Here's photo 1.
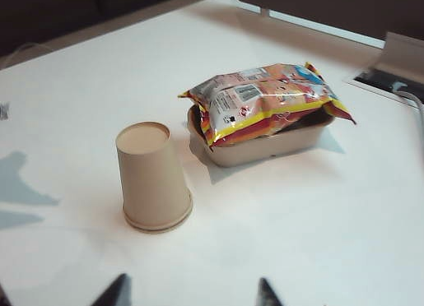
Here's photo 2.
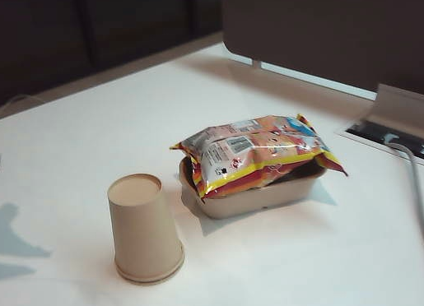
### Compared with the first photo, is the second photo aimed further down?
no

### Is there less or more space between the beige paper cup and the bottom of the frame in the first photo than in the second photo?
more

